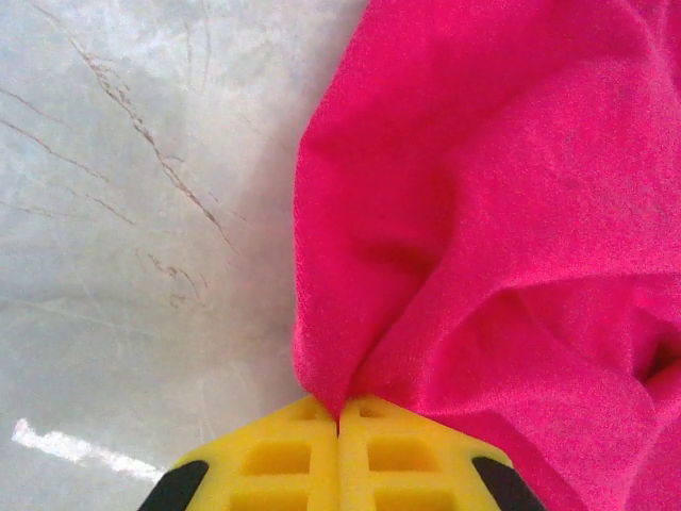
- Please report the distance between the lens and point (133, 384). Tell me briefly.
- It's about 9.6 centimetres away.
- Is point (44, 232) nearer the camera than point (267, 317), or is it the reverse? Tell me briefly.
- Looks like point (44, 232).
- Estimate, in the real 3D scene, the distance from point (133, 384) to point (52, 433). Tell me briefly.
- Approximately 1.9 centimetres.
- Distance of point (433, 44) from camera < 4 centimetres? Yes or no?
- No.
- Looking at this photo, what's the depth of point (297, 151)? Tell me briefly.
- Estimated at 10.0 centimetres.
